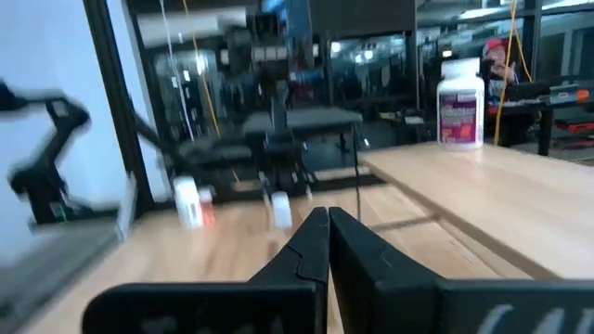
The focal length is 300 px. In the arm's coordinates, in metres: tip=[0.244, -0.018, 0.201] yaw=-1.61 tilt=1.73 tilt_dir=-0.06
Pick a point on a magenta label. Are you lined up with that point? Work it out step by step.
Magenta label: pixel (457, 103)
Spot straight below the gripper: below the picture
Offset right in the picture ≈ 0.219 m
Offset up in the picture ≈ 0.341 m
Picture right, in the arm's axes = (cos(yaw), sin(yaw)) = (cos(-1.61), sin(-1.61)) = (-0.039, -0.999)
Picture up, in the arm's axes = (-sin(yaw), cos(yaw)) = (0.999, -0.039)
Move = offset right × picture right + offset up × picture up = 0.219 × (-0.039, -0.999) + 0.341 × (0.999, -0.039) = (0.332, -0.232) m
New position = tip + move = (0.244, -0.018) + (0.332, -0.232) = (0.576, -0.250) m
Length of the move = √(0.332² + (-0.232)²) = 0.405 m
Lined up (within 0.02 m)? 0.405 ≥ 0.02, so no
